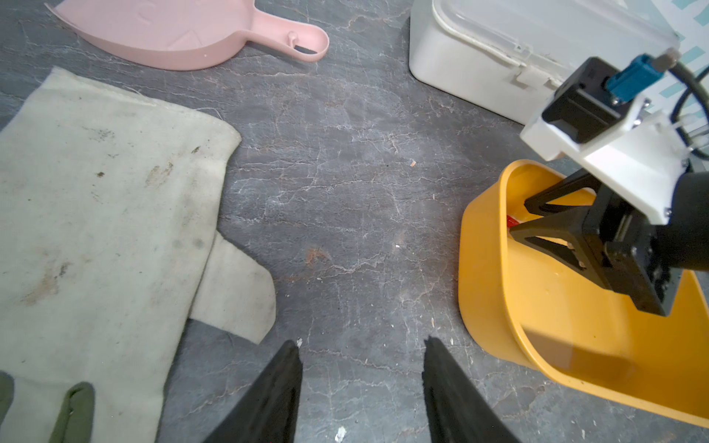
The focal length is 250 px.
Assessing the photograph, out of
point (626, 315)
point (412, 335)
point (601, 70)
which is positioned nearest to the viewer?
point (601, 70)

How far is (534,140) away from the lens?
168 millimetres

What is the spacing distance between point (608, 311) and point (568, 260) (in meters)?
0.139

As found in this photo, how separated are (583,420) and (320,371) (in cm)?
24.7

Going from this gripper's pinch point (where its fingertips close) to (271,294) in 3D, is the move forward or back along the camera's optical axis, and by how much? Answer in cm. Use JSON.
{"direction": "forward", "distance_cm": 7.1}

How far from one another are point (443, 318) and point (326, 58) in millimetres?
276

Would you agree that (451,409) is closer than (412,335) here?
Yes

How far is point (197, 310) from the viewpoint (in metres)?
0.154

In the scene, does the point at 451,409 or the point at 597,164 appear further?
the point at 597,164

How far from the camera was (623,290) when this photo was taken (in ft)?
0.553

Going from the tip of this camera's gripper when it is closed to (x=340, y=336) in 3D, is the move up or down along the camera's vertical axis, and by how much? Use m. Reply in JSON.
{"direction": "down", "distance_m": 0.033}

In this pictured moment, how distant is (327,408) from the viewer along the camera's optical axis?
16.4cm

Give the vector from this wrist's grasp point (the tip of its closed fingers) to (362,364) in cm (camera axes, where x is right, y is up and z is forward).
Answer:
(0.4, -5.1, 8.4)

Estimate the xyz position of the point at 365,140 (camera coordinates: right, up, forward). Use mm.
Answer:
(8, 71, 252)

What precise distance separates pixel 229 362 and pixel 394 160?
0.687 ft

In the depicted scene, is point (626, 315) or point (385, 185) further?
point (626, 315)

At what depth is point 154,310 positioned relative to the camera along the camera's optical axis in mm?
143

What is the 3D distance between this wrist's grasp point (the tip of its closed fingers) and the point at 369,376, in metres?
0.102

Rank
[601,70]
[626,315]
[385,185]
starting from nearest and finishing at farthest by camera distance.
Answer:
[601,70] < [385,185] < [626,315]

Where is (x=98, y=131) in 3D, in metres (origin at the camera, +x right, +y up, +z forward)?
(-0.178, 0.053, 0.170)

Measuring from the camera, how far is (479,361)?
210mm

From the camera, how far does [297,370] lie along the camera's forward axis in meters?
0.096

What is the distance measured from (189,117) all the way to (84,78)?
6.7 cm

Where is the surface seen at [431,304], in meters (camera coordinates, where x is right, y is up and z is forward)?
(0.064, -0.072, 0.214)

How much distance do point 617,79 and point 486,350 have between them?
189 mm

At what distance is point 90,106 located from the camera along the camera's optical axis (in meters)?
0.171

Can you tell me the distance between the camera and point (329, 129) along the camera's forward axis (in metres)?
0.243
